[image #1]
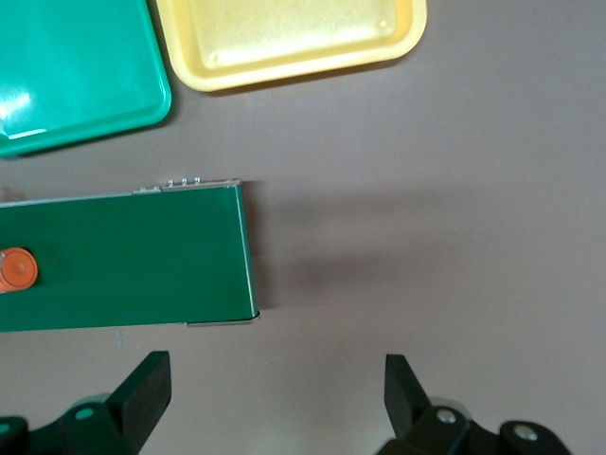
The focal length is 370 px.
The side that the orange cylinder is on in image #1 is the left.
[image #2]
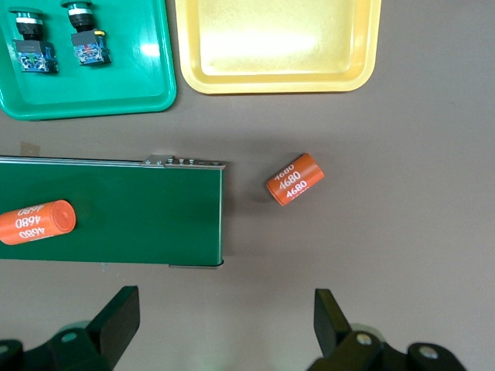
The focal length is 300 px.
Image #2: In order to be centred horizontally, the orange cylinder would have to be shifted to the right.
